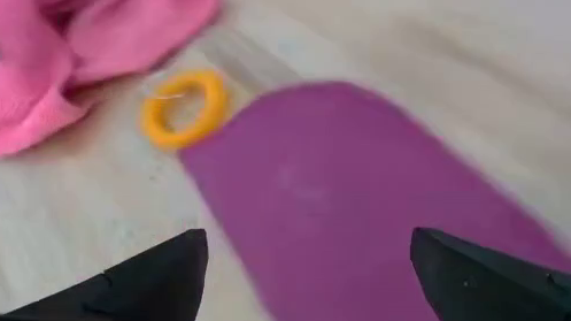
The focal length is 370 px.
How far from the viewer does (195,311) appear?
0.09 m

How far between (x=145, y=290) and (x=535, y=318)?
0.224ft

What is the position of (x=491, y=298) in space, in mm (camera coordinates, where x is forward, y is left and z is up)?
(74, -41, -27)

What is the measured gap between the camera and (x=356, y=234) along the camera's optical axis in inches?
6.73

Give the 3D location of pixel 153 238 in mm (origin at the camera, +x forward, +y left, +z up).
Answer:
(216, 79, -47)

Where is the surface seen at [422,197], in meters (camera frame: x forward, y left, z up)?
(0.168, -0.060, -0.017)

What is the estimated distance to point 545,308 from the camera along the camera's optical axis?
62 millimetres

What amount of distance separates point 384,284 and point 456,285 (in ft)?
0.25

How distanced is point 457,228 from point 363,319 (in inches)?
2.16

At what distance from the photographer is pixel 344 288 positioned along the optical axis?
0.16 metres

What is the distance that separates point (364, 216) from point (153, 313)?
0.399 ft

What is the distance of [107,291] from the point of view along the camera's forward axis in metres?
0.06

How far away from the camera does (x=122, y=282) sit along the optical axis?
0.216 ft

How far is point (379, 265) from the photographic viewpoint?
0.532 feet

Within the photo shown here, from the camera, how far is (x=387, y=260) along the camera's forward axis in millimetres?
162

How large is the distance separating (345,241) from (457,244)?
0.281 ft

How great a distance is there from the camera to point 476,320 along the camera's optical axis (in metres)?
0.08
